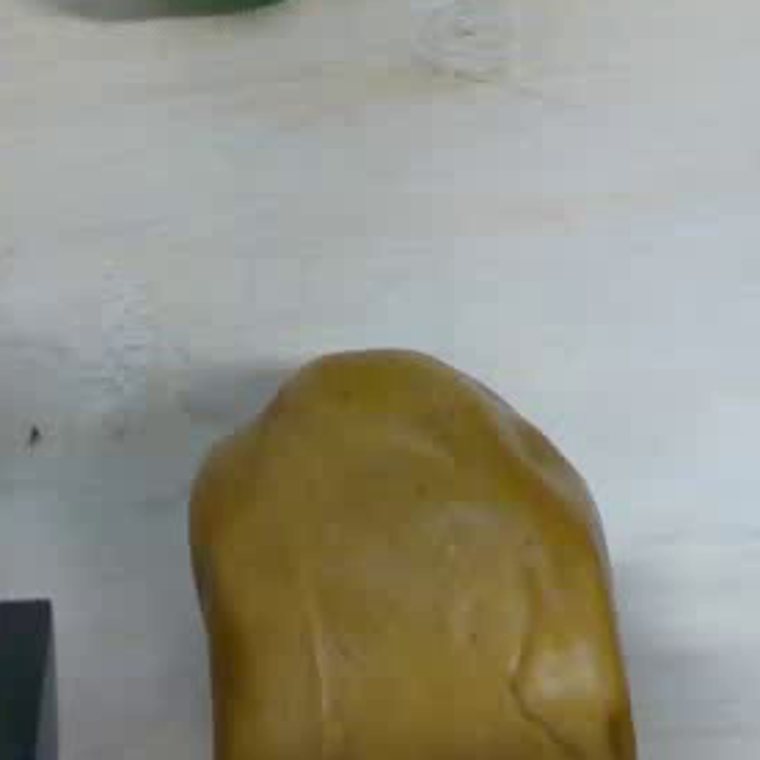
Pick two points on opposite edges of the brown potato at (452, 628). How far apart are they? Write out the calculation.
Actual size ≈ 4.5 cm
Opposite edges: (209, 655), (615, 611)
Apparent size = √((615 - 209)² + (655 - 611)²) = 408 px
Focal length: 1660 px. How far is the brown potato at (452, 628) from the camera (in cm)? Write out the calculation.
Distance from the camera = focal length × actual size / apparent size = 1660 × 4.5 / 408 = 18.3 cm
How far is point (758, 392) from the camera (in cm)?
22.5
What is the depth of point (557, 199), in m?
0.233
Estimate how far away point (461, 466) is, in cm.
18.6
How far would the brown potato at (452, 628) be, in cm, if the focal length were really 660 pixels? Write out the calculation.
Distance from the camera = focal length × actual size / apparent size = 660 × 4.5 / 408 = 7.3 cm
